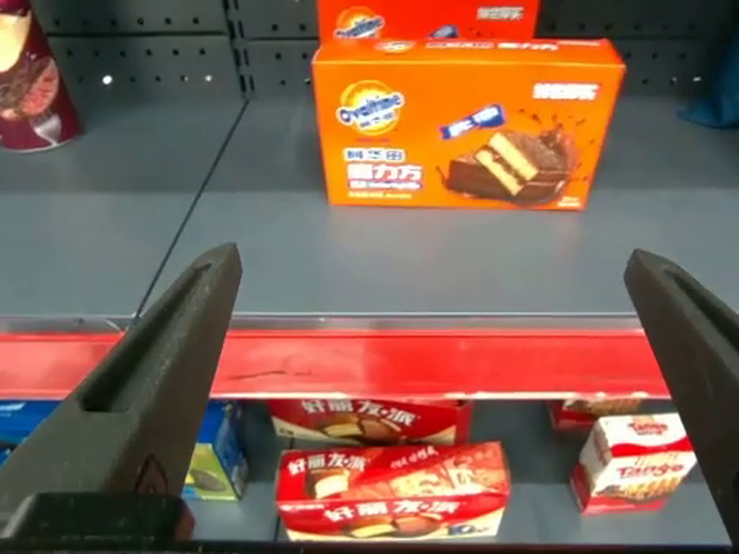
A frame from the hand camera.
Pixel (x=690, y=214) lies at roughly 343 millimeters from the camera.
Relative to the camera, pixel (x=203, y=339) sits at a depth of 100 millimeters.
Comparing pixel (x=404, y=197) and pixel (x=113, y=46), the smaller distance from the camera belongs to pixel (x=404, y=197).
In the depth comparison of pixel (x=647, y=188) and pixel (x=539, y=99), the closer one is pixel (x=539, y=99).
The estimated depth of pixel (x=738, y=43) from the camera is 411 millimeters.
